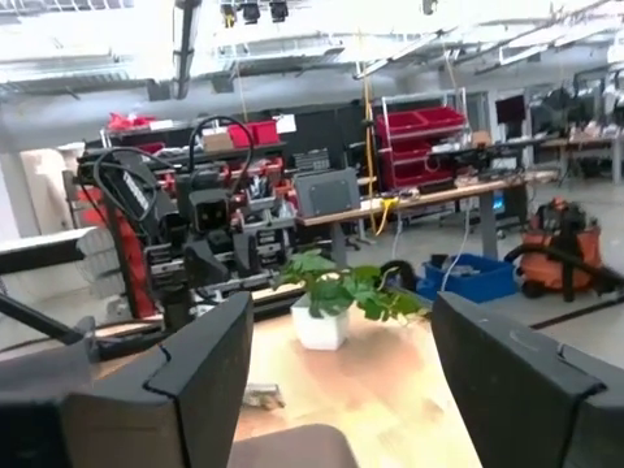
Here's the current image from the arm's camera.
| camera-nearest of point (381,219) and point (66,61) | Point (381,219) |
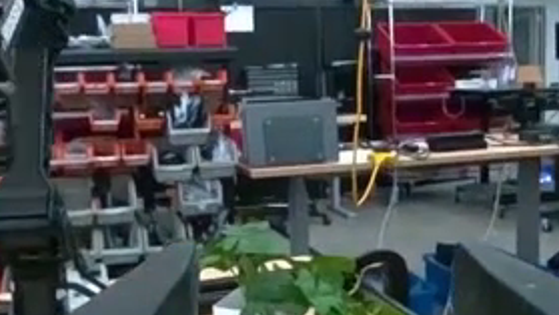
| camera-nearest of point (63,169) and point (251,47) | Point (63,169) |
